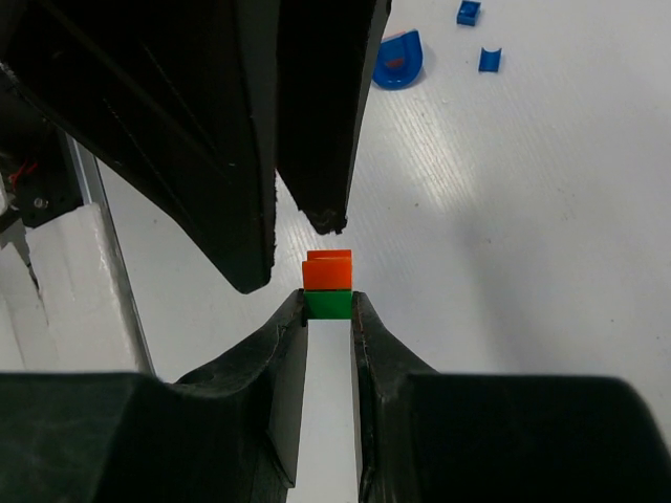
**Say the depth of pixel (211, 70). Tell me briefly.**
Maybe 3.3 in.

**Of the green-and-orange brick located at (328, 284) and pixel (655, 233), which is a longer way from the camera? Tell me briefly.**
Pixel (655, 233), by depth.

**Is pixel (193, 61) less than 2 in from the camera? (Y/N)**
N

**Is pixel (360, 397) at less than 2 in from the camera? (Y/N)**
Y

